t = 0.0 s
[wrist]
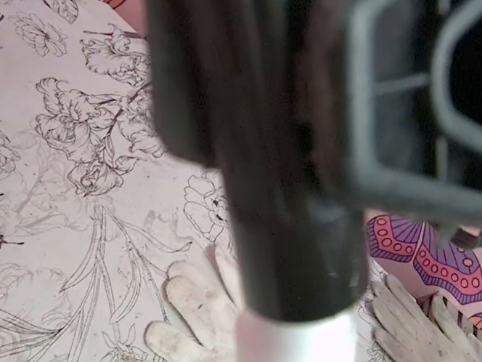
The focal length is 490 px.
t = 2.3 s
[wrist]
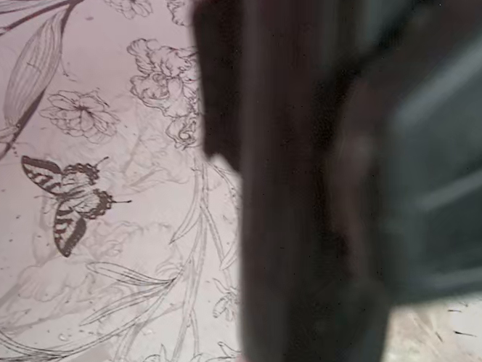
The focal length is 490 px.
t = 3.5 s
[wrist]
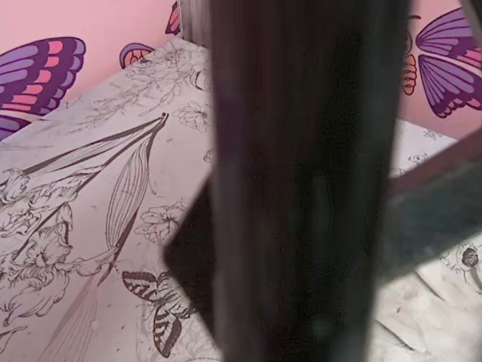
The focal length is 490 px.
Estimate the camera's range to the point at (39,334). Roughly 0.411 metres
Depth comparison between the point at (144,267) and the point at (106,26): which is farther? The point at (106,26)
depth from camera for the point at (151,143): Roughly 0.585 metres
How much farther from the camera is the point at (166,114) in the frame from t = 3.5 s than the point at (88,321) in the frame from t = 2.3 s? 0.281 metres
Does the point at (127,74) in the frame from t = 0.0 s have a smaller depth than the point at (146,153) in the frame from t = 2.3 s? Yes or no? No
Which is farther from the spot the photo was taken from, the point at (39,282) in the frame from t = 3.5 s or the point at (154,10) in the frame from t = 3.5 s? The point at (154,10) in the frame from t = 3.5 s
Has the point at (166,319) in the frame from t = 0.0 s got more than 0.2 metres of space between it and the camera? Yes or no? Yes
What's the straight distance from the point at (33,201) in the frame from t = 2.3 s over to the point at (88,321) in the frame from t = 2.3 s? Roughly 0.101 metres
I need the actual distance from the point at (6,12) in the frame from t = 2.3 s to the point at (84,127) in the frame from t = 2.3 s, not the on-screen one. Roughly 0.152 metres
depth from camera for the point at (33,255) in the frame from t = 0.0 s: Roughly 0.404 metres
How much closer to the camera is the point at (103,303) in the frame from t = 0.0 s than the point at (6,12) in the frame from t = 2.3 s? 0.085 metres
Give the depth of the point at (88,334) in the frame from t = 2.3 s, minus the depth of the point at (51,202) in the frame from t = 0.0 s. -0.100 metres
